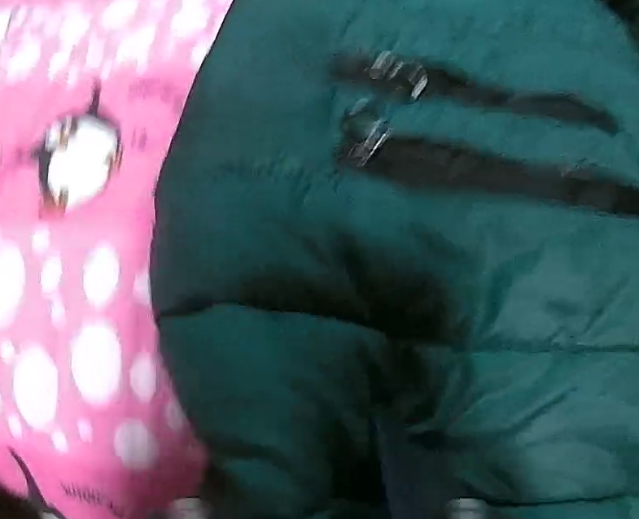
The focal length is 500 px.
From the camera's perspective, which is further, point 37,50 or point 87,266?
point 37,50

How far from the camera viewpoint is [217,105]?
145 mm

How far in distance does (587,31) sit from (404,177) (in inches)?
6.50

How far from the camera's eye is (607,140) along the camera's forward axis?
0.163m

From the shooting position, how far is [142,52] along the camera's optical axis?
18.6 cm

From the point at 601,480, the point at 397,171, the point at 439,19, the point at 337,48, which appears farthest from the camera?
the point at 439,19

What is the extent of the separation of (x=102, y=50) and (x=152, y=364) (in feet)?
0.464

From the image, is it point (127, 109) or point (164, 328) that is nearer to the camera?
point (164, 328)

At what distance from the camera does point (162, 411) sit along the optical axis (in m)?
0.133

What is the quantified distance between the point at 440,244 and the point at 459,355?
3.0cm

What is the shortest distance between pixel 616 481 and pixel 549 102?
0.440 feet

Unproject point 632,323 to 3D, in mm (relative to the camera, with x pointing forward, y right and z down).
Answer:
(122, 89, 16)

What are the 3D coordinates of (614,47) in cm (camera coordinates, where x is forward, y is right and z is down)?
(21.0, 14.9, -11.2)

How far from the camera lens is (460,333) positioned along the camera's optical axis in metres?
0.120

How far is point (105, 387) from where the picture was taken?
13.4cm

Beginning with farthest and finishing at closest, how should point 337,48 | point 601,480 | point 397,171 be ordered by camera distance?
1. point 337,48
2. point 397,171
3. point 601,480

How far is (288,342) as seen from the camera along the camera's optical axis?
0.368 ft

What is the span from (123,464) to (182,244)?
69 millimetres

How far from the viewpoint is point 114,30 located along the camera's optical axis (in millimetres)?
199

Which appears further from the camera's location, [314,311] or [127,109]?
[127,109]

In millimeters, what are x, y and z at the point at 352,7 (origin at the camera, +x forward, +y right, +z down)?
(183, 13, -101)

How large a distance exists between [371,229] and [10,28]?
0.218 metres

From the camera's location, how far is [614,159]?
0.514 ft
